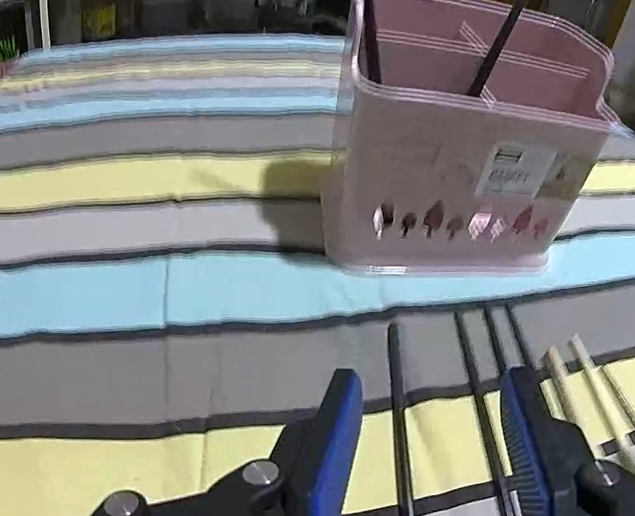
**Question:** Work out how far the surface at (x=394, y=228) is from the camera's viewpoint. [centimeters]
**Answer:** 25.8 cm.

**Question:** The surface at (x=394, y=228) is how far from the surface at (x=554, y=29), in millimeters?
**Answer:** 170 mm.

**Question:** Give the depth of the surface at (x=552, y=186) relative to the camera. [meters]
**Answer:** 0.239 m.

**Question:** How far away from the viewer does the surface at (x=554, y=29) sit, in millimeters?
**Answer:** 257 mm.

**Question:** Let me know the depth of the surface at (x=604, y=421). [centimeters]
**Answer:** 20.5 cm.

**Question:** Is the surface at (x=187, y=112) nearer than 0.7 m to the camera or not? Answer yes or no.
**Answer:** Yes.

